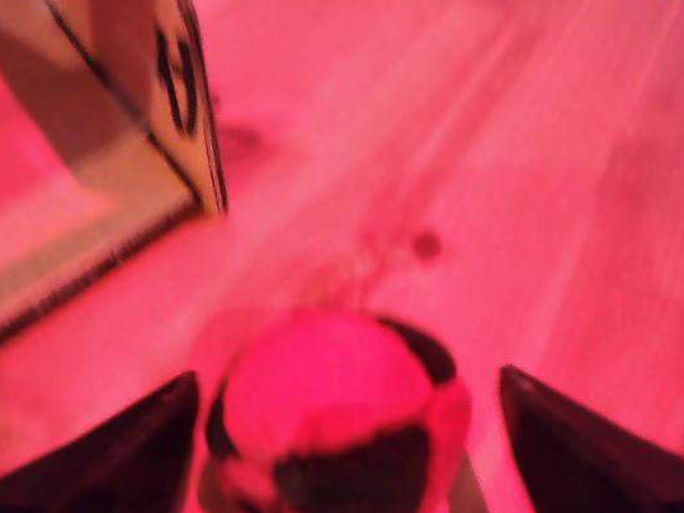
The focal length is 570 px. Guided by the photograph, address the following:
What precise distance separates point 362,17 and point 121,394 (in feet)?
0.66

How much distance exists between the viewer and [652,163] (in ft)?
0.72

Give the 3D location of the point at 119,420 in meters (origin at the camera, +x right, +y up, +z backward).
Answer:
(-0.040, -0.029, -0.102)

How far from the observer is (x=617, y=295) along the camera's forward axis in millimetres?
183

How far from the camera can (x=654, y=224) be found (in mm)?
202

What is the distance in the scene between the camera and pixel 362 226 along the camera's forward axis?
0.19 m

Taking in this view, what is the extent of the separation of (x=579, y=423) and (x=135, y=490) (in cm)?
7.6

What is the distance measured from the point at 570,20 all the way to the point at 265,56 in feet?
0.48

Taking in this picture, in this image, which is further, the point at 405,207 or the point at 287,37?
the point at 287,37

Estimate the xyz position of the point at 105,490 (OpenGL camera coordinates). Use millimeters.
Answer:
(-36, -36, -86)

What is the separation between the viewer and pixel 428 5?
0.916 ft

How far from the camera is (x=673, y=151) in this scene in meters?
0.23

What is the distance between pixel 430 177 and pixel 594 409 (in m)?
0.09

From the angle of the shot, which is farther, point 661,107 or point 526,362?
point 661,107

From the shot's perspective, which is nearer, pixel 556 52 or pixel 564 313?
pixel 564 313

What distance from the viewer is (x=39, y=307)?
166mm

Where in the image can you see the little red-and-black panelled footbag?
(334, 437)

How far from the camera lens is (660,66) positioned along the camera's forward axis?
257 millimetres
